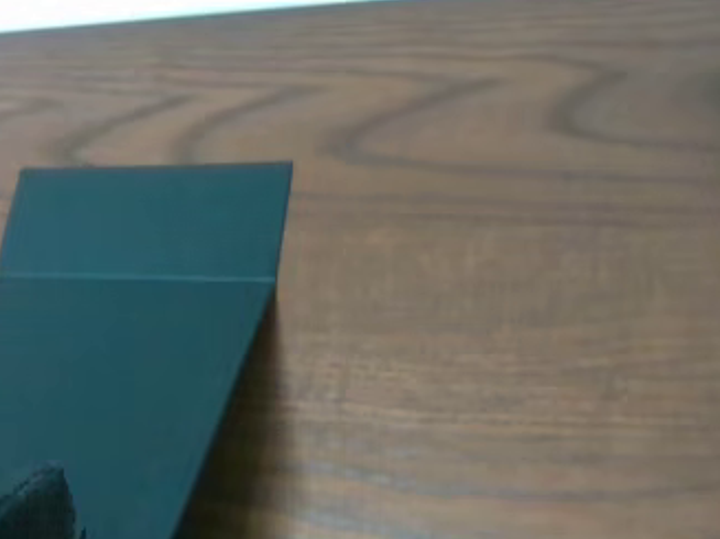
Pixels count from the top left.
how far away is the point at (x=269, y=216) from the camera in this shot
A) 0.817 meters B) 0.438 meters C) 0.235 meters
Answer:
B)
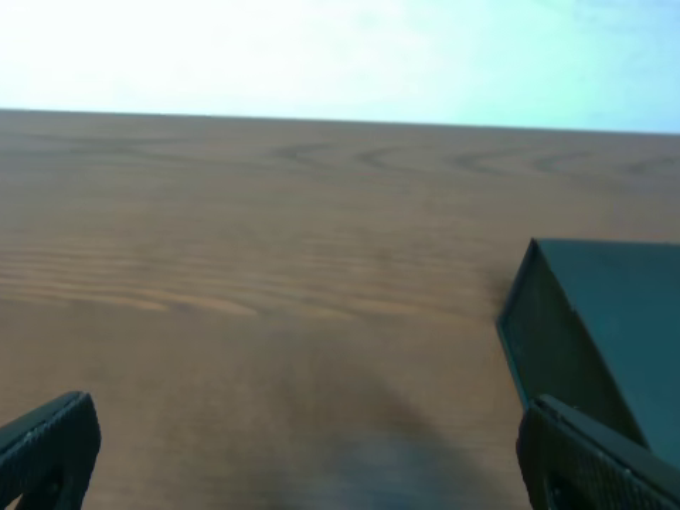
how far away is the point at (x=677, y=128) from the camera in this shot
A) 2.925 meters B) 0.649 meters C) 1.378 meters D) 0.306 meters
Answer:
B)
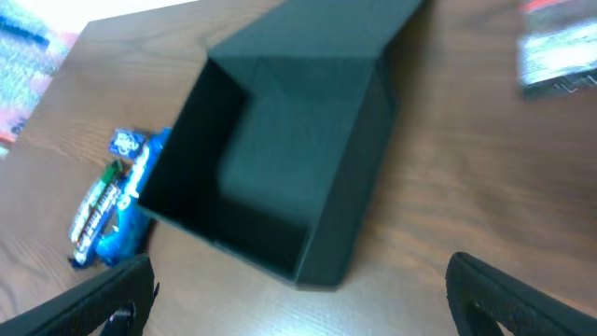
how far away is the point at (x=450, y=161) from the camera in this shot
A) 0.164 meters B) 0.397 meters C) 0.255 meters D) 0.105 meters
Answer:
C)
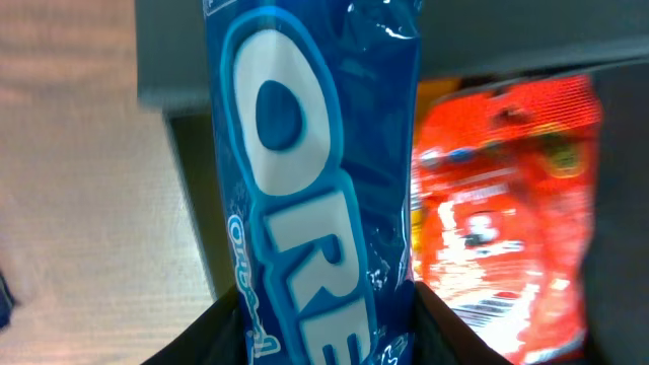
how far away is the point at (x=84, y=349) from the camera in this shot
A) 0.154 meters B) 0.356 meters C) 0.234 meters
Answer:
C)
